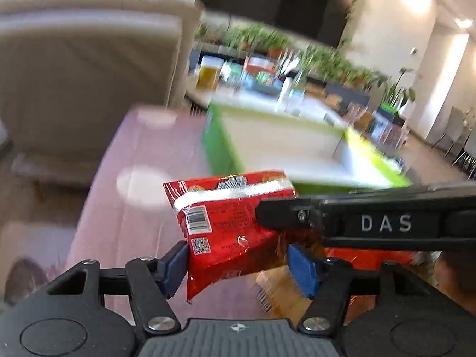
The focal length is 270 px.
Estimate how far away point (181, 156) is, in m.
0.36
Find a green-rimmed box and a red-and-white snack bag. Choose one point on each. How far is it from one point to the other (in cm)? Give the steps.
Green-rimmed box: at (321, 157), depth ≈ 48.5 cm
Red-and-white snack bag: at (215, 210), depth ≈ 14.5 cm
Difference in the image plane ≈ 18.3 cm
Depth difference = 48.5 − 14.5 = 34.0 cm
Straight-line distance = √(difference in the image plane² + depth difference²) = √(18.3² + 34.0²) = 38.6 cm
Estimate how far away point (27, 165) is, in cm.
68.4
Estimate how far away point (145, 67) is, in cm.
47.4
